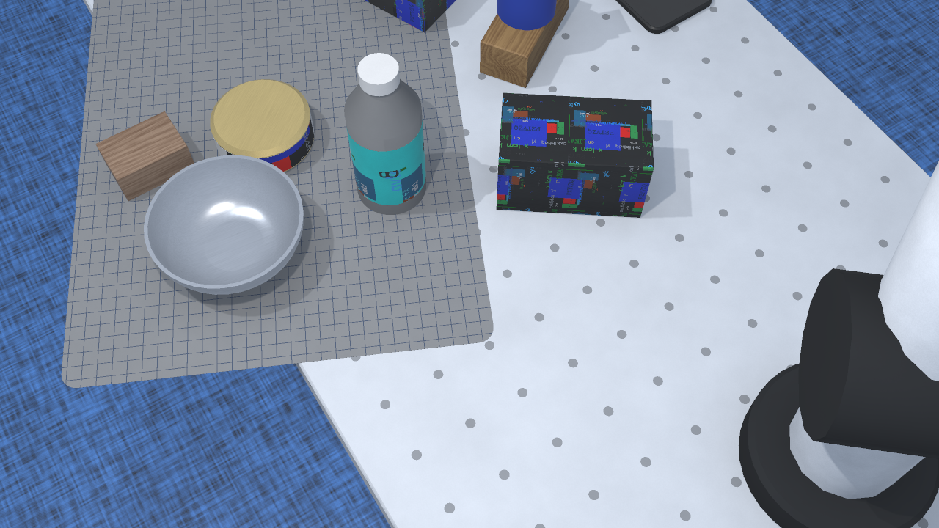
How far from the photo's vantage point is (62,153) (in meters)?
1.87

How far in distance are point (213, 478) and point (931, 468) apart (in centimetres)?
114.2

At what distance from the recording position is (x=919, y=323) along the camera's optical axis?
1.718ft

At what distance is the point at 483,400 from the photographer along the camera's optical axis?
0.76m

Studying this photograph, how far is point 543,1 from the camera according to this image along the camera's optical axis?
86.1 cm

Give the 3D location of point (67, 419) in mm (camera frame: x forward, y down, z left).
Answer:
(1606, 251, 647)

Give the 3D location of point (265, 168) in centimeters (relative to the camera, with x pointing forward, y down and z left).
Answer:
(81.6, -7.8, 16.7)

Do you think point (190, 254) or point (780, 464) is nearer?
point (780, 464)

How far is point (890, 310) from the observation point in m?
0.54

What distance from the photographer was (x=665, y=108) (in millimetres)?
897

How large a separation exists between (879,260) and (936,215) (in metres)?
0.34

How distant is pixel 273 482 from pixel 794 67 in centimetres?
102.0

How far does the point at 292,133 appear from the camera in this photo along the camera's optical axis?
83.9 centimetres

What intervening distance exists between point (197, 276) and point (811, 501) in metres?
0.49

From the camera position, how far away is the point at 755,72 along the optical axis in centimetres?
91.8

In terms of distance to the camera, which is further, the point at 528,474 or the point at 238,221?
the point at 238,221

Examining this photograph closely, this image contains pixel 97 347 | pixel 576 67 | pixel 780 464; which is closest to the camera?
pixel 780 464
